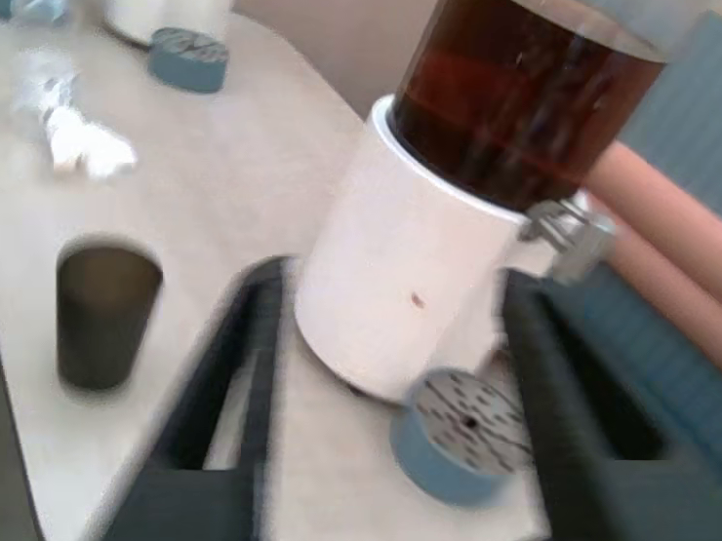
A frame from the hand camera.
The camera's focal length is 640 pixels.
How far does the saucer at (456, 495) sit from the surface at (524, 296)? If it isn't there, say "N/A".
N/A

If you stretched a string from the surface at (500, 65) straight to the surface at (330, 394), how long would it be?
33.2 centimeters.

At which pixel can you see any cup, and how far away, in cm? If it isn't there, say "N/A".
(106, 314), 44.3 centimeters

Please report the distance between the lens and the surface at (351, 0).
146.1 centimeters.

